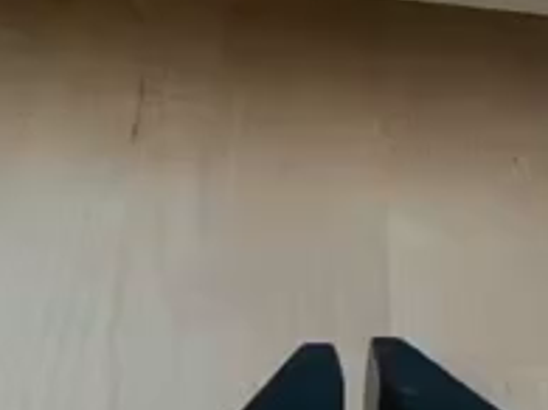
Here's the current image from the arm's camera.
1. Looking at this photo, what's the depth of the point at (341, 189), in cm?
Estimated at 23.0 centimeters.
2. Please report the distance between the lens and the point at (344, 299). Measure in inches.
Depth: 8.1 inches.
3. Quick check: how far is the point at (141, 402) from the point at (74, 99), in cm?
Around 9.2 centimeters.
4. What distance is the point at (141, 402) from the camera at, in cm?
Estimated at 18.2 centimeters.
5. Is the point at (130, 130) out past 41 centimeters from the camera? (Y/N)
N.
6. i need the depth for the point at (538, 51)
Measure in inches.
That's 11.0 inches.
